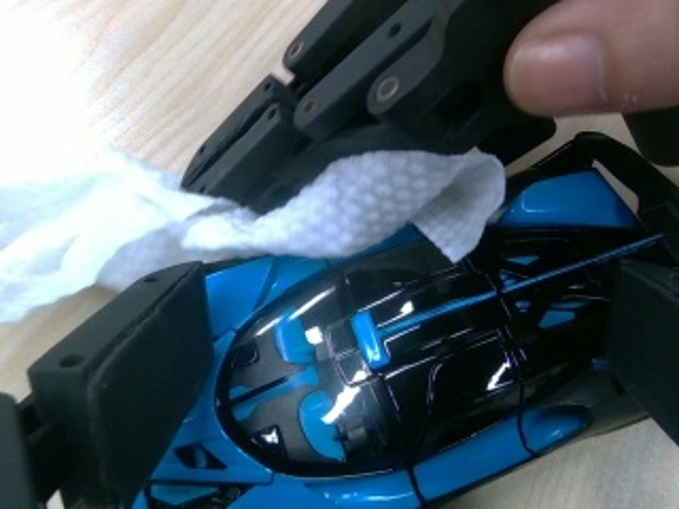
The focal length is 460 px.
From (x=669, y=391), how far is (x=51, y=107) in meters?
0.194

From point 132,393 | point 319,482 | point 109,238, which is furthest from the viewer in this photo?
point 109,238

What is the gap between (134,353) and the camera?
67 mm

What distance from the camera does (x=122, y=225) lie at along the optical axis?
0.108 metres

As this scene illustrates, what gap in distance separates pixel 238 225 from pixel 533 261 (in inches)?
2.67

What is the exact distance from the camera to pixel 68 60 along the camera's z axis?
17.7cm

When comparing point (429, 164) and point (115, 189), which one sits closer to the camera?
point (429, 164)

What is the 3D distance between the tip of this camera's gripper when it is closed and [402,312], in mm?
22

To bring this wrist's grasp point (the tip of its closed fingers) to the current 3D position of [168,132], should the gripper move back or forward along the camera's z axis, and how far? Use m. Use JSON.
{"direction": "forward", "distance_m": 0.048}

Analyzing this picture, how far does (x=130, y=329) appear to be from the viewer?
0.068 m

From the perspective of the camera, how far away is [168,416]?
0.075m

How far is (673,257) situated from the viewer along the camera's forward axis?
4.13 inches

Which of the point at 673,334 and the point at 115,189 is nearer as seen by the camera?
the point at 673,334

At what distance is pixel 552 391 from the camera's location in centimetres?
9.1

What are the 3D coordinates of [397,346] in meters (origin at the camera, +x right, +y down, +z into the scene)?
(0.011, 0.018, 0.088)

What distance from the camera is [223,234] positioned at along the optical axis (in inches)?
4.20

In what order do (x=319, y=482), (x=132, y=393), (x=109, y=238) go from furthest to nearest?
(x=109, y=238), (x=319, y=482), (x=132, y=393)

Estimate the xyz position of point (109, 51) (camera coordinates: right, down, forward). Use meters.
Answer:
(-0.088, -0.077, 0.180)

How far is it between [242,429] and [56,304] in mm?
72

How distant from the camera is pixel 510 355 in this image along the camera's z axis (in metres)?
0.090

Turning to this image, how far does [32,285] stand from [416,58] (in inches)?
3.94

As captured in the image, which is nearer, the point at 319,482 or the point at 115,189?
the point at 319,482

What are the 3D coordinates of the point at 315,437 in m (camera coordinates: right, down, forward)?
(-0.005, 0.036, 0.090)

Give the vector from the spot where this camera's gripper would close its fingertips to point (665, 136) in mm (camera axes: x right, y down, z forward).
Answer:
(80, -42, 17)

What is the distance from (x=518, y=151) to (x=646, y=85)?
0.045 meters

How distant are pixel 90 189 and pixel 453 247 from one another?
8.9cm

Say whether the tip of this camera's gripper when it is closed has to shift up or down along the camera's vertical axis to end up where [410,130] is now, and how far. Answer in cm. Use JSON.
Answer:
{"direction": "up", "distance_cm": 3.1}
